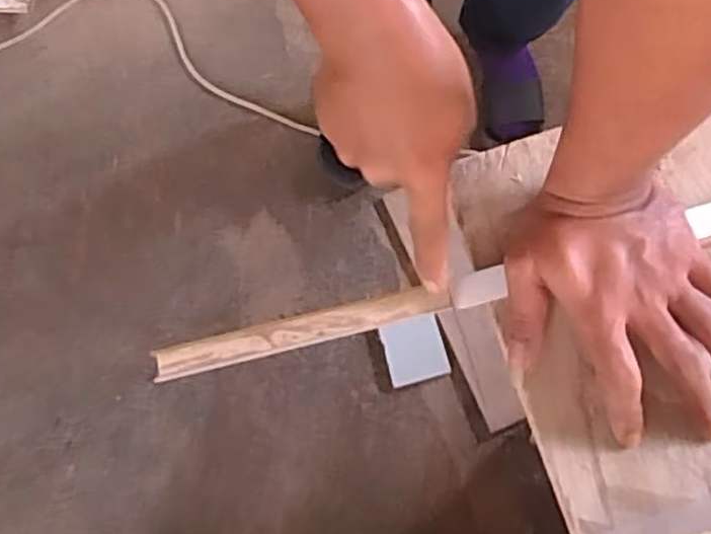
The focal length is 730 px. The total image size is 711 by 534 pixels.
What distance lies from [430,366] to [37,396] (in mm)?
624

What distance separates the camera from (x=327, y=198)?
123.4 cm

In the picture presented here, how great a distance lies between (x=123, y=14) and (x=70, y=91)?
0.571 ft

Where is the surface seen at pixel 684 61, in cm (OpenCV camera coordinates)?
(13.0, -8.1, 27.9)

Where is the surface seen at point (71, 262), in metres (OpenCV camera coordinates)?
(-0.482, -0.009, 1.254)

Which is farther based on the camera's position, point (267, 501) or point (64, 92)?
point (64, 92)

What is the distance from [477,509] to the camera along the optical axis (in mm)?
1103

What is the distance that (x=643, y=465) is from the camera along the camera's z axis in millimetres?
430

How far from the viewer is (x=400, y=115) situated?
1.256 feet

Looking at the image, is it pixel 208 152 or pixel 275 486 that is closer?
pixel 275 486

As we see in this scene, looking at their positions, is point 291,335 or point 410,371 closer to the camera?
point 291,335

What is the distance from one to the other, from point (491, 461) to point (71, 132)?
904 mm

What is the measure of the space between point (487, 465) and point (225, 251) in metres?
0.54

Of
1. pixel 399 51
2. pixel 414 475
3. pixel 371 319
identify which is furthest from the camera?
pixel 414 475

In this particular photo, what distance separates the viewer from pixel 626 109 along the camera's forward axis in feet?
1.07

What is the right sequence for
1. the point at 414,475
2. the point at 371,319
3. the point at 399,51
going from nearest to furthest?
the point at 399,51 < the point at 371,319 < the point at 414,475

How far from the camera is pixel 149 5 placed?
1330 millimetres

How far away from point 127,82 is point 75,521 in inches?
28.83

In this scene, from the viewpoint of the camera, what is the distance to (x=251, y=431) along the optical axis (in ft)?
3.80

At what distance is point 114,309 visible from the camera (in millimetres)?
1227

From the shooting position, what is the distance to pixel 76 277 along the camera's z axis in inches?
49.17

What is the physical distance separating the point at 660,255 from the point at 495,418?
74.6 cm

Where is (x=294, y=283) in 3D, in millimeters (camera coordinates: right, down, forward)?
(-101, 25, 1207)
